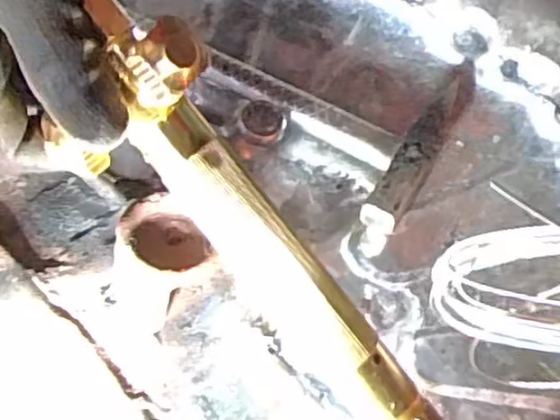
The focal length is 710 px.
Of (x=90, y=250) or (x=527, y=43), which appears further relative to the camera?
(x=527, y=43)

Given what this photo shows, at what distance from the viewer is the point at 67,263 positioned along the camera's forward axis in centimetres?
39.3

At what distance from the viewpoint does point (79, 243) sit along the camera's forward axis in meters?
0.40

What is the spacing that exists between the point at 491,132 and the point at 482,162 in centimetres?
2.3

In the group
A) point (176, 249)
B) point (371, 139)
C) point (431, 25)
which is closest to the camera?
point (176, 249)

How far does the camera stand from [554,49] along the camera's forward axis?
1.502 ft

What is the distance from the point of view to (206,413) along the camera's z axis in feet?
1.20

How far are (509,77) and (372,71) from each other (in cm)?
8.8

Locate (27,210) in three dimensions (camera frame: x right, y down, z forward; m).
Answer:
(-0.158, 0.000, 0.430)

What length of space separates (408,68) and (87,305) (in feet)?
0.90

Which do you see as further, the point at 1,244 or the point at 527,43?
the point at 527,43

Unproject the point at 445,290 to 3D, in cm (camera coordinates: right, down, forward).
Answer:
(6.5, 3.2, 29.1)

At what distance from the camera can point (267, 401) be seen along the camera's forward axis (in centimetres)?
37.5

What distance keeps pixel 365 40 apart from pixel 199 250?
236 mm

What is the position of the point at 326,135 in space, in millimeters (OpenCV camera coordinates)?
(30, -48, 467)

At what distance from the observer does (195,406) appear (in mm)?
364

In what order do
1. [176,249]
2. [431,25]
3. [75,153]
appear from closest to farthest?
[75,153]
[176,249]
[431,25]

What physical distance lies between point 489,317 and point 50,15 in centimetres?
19.7

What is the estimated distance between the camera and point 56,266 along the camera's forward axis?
39.1 centimetres

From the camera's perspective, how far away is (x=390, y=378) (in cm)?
27.4

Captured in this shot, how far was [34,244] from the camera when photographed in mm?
405

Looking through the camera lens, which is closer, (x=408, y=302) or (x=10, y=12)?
(x=10, y=12)

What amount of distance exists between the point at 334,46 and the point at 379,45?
31 mm
